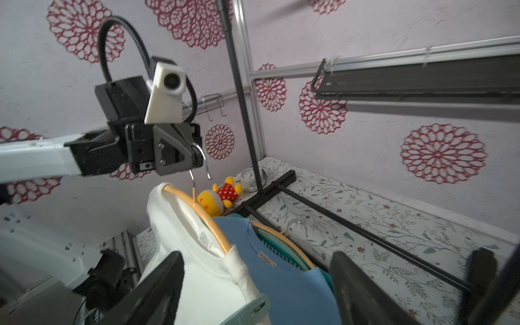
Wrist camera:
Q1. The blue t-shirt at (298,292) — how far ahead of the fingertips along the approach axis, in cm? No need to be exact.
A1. 12 cm

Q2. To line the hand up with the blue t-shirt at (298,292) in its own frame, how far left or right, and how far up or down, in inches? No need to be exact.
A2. 3 in right and 10 in down

